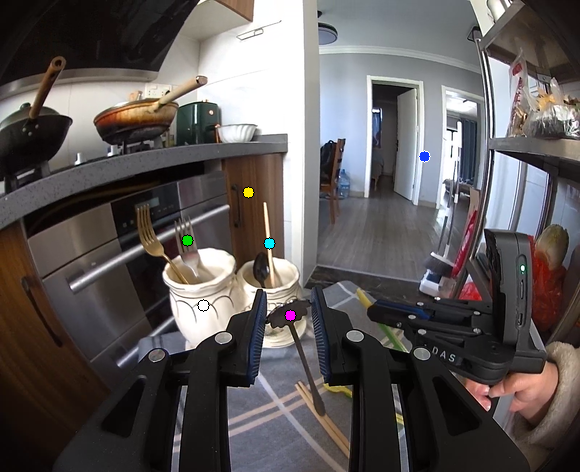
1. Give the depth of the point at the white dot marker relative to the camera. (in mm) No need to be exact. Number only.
210
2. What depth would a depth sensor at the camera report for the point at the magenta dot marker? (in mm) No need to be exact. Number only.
121
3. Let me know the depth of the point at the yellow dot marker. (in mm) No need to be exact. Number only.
805
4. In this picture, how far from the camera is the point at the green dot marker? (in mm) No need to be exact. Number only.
245
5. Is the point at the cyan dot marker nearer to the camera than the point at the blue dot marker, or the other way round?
point at the cyan dot marker
